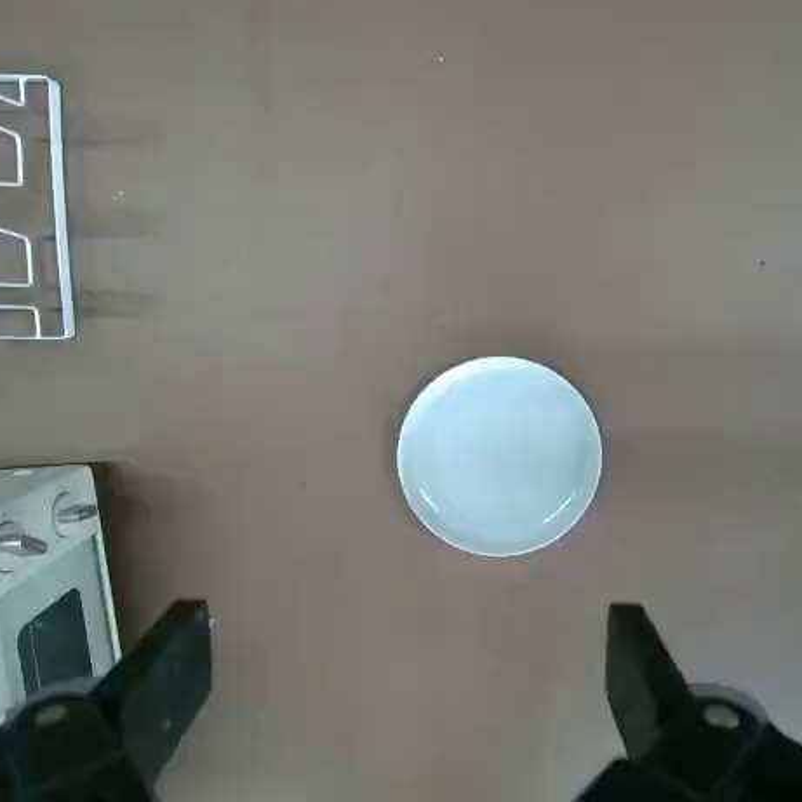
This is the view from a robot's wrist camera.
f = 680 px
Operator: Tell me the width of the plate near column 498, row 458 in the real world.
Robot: Something like 18.4 centimetres.
